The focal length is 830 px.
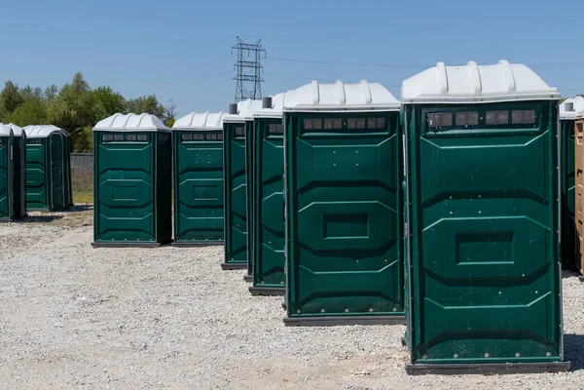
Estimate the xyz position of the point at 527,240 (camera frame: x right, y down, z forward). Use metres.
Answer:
(1.47, 0.28, 5.17)

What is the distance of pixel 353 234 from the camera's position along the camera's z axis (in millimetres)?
6676

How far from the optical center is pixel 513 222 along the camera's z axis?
5160 millimetres

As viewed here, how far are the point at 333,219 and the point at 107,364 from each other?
2.08m

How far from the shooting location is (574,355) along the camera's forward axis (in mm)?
5691

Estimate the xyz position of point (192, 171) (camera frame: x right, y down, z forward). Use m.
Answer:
(-1.53, -0.37, 12.71)

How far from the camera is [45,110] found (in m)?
48.7

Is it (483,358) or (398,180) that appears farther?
(398,180)

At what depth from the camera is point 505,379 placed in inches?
202

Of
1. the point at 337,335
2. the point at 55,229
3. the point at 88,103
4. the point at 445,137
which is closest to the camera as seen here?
the point at 445,137

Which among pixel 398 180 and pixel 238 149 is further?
pixel 238 149

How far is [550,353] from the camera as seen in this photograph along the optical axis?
525 cm

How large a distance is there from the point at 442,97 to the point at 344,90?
171 cm

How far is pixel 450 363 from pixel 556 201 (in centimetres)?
121

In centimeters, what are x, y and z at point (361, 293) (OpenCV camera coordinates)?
(57, 81, 681)

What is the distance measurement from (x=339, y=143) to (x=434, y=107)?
5.01 ft

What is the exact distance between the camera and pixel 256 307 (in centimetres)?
784

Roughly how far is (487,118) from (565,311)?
118 inches

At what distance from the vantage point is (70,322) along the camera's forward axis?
290 inches

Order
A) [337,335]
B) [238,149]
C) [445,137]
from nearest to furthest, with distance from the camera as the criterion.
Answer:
1. [445,137]
2. [337,335]
3. [238,149]

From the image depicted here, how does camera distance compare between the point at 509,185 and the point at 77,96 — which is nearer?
the point at 509,185

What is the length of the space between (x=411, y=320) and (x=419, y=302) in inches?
4.8

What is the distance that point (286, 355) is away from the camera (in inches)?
235
